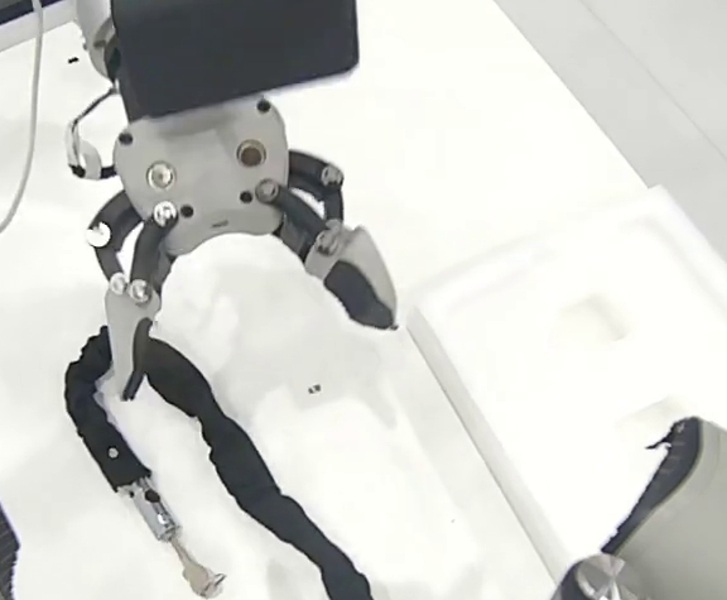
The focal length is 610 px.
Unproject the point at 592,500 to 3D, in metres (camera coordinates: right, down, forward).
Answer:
(0.146, 0.126, 0.378)

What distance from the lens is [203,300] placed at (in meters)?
0.48

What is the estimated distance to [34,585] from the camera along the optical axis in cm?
37.2

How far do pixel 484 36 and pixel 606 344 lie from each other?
32.1 centimetres

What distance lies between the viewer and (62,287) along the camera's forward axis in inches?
19.05

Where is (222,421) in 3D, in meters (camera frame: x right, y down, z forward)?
(-0.102, 0.084, 0.415)

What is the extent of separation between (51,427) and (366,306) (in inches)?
11.06

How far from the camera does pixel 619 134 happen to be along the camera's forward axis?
134.2 cm

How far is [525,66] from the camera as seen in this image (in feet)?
1.89

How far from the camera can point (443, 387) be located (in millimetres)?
440

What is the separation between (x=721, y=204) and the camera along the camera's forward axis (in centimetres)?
126.1

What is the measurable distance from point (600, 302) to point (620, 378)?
0.06 m

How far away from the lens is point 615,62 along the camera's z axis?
143.7 cm

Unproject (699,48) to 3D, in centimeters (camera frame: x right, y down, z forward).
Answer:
(74.0, -55.5, 145.4)

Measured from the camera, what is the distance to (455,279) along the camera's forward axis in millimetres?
445

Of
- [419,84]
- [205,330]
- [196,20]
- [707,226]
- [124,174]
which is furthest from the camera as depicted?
[707,226]

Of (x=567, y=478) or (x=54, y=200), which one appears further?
(x=54, y=200)

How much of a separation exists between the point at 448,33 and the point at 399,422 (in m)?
0.37

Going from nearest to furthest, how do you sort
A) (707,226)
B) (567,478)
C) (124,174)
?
1. (124,174)
2. (567,478)
3. (707,226)

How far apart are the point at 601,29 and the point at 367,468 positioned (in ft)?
4.57

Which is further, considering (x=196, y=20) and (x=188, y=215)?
(x=188, y=215)

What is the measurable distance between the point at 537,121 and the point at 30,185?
1.468 feet

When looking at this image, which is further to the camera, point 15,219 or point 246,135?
point 15,219
